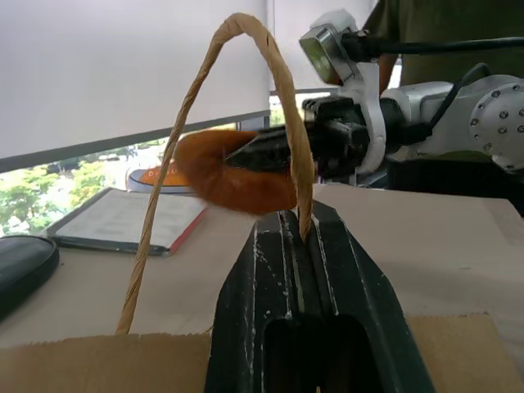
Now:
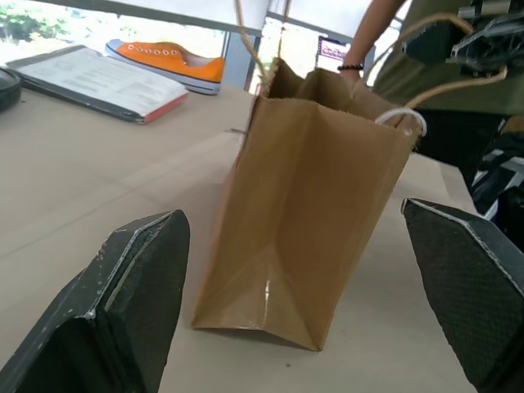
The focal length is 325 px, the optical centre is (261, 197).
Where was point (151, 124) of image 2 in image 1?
[178, 252]
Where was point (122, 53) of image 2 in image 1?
[144, 181]
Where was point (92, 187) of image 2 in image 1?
hidden
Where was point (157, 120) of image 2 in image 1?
[182, 245]
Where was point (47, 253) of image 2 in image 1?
out of view
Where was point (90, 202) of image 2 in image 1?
hidden
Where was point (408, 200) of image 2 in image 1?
on the gripper
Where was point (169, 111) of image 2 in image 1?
[193, 230]
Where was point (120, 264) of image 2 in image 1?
on the gripper
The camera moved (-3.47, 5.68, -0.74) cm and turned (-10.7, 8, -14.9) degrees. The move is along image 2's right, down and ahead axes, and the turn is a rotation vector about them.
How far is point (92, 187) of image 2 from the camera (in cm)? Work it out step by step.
Same point in image 1: hidden, so can't triangulate
Estimated depth ≈ 30.3 cm
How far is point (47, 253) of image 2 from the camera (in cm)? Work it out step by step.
Same point in image 1: out of view, so can't triangulate
Estimated depth ≈ 22.4 cm
